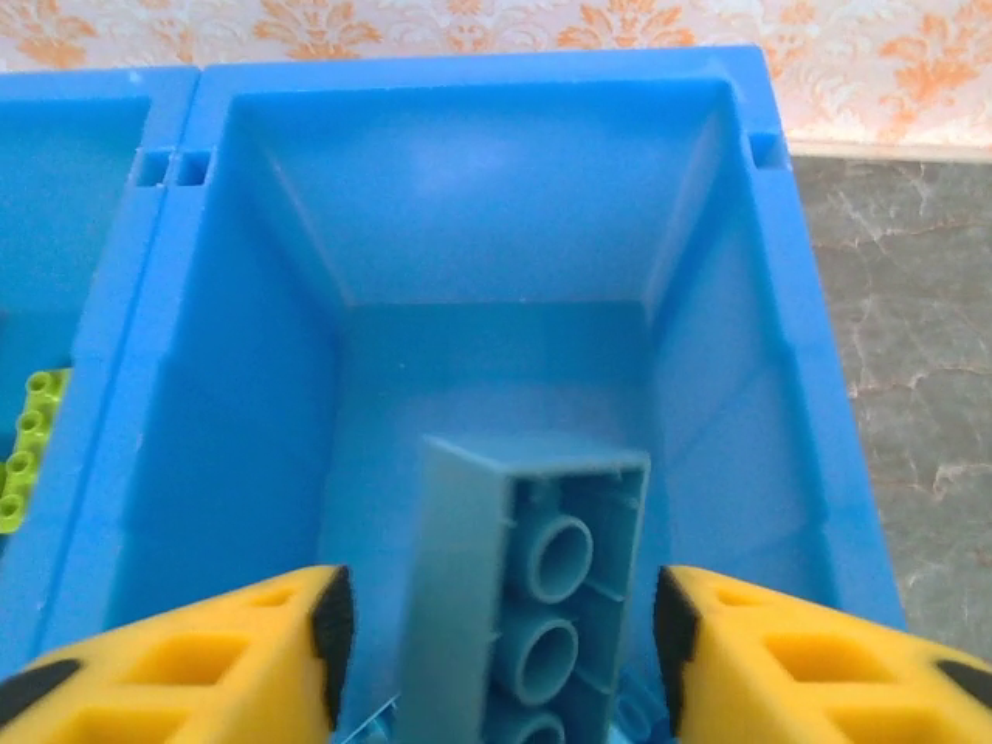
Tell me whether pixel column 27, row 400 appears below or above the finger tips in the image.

Above.

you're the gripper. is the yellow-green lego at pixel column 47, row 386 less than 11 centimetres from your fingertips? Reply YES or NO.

NO.

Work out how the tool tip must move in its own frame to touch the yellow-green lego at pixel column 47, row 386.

Left 17.8 centimetres, down 3.7 centimetres and forward 13.8 centimetres.

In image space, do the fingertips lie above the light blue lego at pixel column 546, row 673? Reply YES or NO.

YES.

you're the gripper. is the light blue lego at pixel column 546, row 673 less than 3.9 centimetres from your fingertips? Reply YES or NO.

YES.

